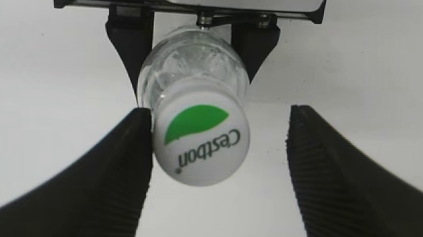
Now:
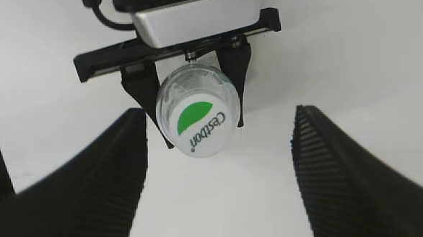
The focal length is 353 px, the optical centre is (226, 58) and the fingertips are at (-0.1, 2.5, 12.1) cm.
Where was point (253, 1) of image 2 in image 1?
out of view
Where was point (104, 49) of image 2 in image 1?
out of view
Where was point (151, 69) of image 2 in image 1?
[148, 21]
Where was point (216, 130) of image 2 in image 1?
[221, 154]
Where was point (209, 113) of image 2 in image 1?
[219, 126]
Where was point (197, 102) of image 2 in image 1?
[206, 104]
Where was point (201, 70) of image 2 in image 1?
[214, 46]
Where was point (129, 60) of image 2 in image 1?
[125, 0]
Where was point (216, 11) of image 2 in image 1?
out of view
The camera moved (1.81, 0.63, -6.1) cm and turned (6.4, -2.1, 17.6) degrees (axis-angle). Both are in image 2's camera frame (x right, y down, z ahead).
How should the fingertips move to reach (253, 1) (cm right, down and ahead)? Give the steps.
In image 1: out of view, so can't triangulate
Depth: about 19.5 cm
Right of the camera = (x - centre x) * depth / focal length = (253 - 226) * 19.5 / 353 = 1.5 cm
Down from the camera = (y - centre y) * depth / focal length = (1 - 58) * 19.5 / 353 = -3.1 cm
Offset = (right, down, depth) - fingertips = (1.5, -3.1, 19.5) - (-0.1, 2.5, 12.1) = (1.6, -5.6, 7.4) cm
Would the fingertips close on that exact spot? no
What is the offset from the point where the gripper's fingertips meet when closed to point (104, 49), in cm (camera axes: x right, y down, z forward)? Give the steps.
In image 1: out of view, so can't triangulate
Depth: about 27.0 cm
Right of the camera = (x - centre x) * depth / focal length = (104 - 226) * 27.0 / 353 = -9.3 cm
Down from the camera = (y - centre y) * depth / focal length = (49 - 58) * 27.0 / 353 = -0.7 cm
Offset = (right, down, depth) - fingertips = (-9.3, -0.7, 27.0) - (-0.1, 2.5, 12.1) = (-9.2, -3.2, 14.9) cm
Would the fingertips close on that exact spot? no
